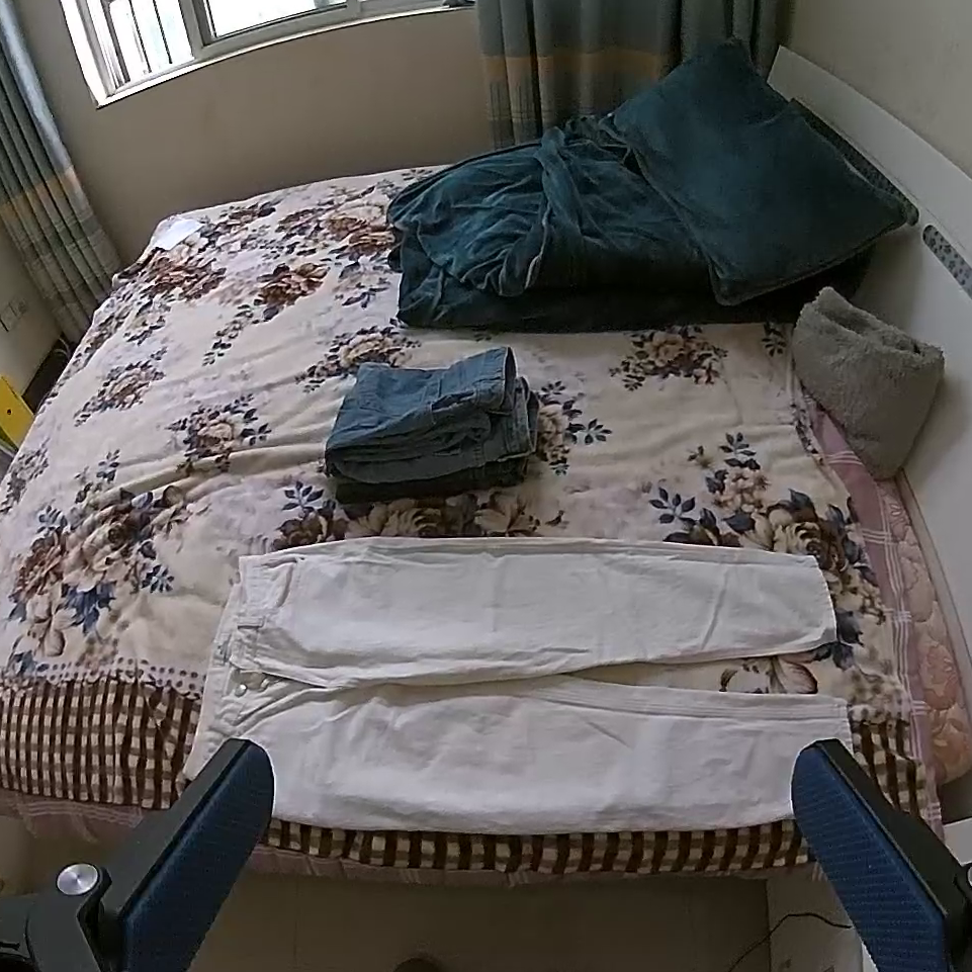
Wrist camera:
Operator: Tell me the actual length of the dark garment at 455,427.
Robot: My estimate is 0.307 meters.
Operator: Determine whether the dark garment at 455,427 or the flowered bedspread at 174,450 is closer to the camera.
Robot: The dark garment is closer to the camera.
